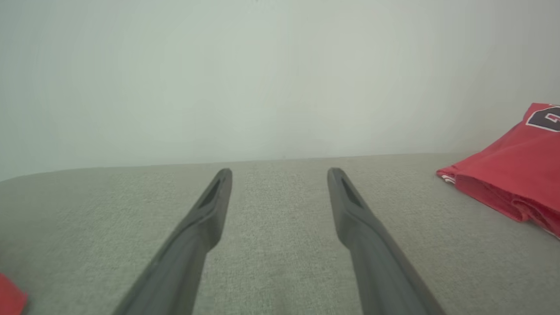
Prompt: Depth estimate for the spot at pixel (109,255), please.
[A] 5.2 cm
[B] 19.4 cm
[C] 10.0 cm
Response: B

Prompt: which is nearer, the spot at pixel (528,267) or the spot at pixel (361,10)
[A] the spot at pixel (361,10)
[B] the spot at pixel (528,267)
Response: B

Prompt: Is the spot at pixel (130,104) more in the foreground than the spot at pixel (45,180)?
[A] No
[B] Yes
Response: A

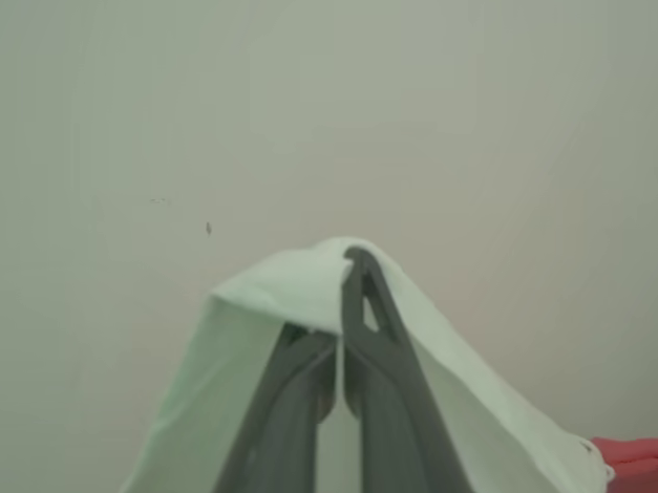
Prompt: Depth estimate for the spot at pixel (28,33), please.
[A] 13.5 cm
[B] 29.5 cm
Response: B

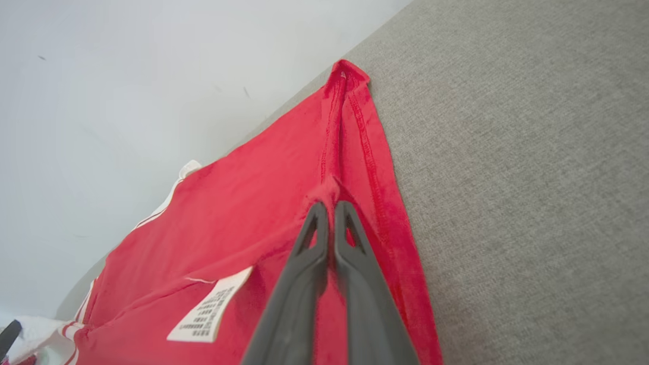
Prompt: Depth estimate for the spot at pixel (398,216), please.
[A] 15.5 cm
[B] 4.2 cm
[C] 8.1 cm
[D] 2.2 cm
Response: A

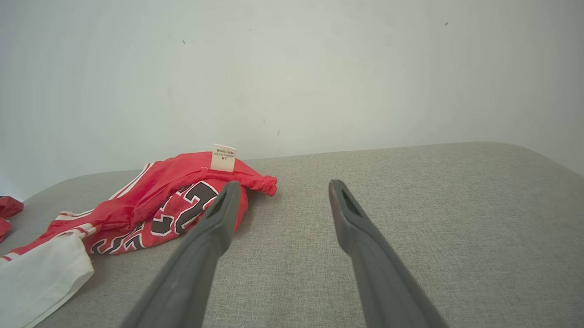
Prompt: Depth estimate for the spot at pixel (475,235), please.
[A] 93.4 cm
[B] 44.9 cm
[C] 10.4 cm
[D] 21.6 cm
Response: D

